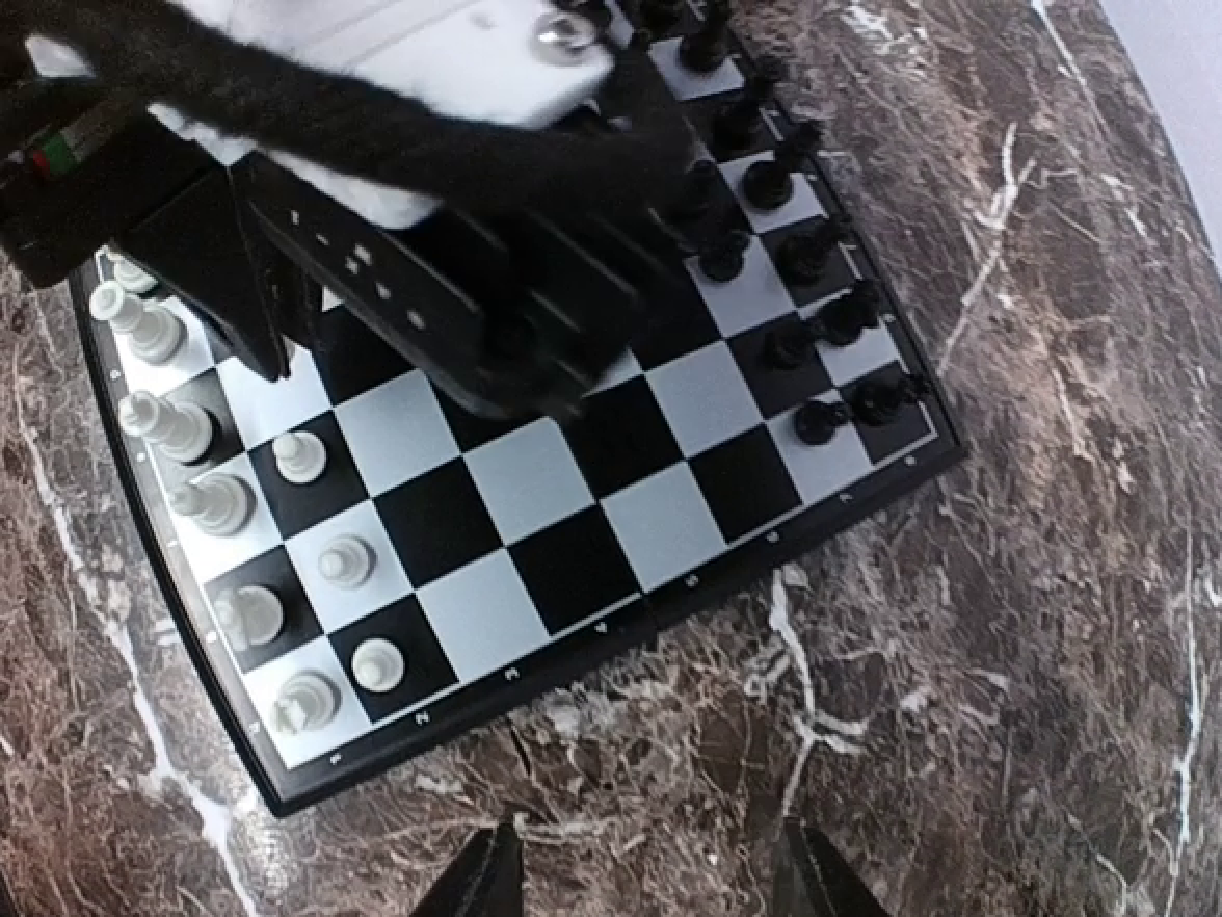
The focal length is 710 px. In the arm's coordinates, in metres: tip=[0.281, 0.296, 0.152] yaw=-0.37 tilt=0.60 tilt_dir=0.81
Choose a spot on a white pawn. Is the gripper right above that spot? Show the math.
White pawn: at (154, 333)
Spot straight below the gripper: (543, 698)
Gap right in the image ≈ -0.132 m
Gap up in the image ≈ 0.115 m
Image right, in the arm's axes = (cos(yaw), sin(yaw)) = (cos(-0.37), sin(-0.37)) = (0.932, -0.362)
Image up, in the arm's axes = (-sin(yaw), cos(yaw)) = (0.362, 0.932)
Move = gap right · image right + gap up · image up = -0.132 · (0.932, -0.362) + 0.115 · (0.362, 0.932) = (-0.081, 0.155) m
New position = tip + move = (0.281, 0.296) + (-0.081, 0.155) = (0.200, 0.451) m
Distance to move = √((-0.081)² + 0.155²) = 0.175 m
Lined up (within 0.02 m)? 0.175 ≥ 0.02, so no
